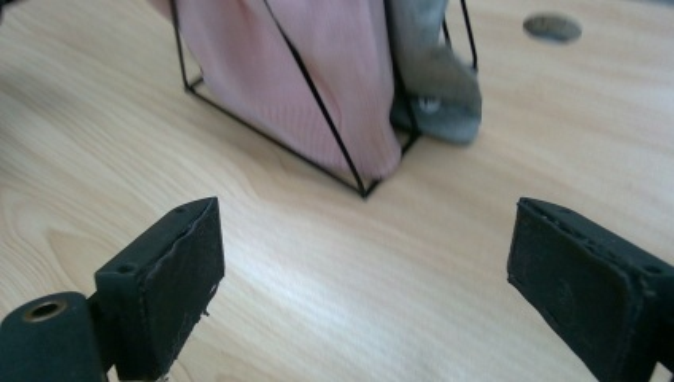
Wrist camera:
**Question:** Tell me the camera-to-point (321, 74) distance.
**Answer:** about 17.4 cm

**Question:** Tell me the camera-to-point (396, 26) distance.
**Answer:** about 17.2 cm

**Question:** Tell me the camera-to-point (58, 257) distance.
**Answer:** about 21.0 cm

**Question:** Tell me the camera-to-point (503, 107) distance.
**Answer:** about 26.0 cm

